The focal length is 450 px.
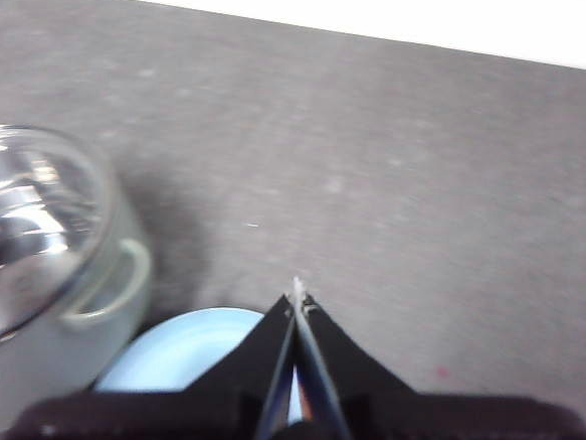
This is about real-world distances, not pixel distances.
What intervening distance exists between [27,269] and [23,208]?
65mm

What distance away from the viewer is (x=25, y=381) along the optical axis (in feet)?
1.073

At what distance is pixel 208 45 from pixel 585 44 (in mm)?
563

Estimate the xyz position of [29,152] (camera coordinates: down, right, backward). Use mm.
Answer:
(-61, -237, -412)

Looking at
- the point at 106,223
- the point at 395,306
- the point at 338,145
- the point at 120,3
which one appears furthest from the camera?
the point at 120,3

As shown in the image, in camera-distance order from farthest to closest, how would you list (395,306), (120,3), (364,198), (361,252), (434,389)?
(120,3), (364,198), (361,252), (395,306), (434,389)

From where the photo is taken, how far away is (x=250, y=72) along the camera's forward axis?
68.1 cm

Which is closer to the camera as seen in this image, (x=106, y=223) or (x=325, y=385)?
(x=325, y=385)

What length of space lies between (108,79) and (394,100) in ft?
1.385

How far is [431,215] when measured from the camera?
0.507 meters

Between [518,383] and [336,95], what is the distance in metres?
0.426

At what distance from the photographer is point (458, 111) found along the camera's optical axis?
61.4 centimetres

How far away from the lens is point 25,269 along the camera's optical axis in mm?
468

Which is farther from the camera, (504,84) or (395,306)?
(504,84)

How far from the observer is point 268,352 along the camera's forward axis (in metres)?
0.093

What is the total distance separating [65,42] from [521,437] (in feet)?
2.802

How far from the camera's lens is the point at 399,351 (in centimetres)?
41.5

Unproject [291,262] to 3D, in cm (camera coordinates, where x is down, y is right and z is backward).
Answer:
(4.5, -0.1, -47.7)

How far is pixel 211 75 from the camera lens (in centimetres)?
67.9

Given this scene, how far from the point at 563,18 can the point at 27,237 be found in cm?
73.2

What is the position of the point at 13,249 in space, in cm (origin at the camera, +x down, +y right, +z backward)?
(3.0, -28.4, -46.5)

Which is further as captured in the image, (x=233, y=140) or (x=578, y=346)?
(x=233, y=140)

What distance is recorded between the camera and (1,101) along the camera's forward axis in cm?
65.1
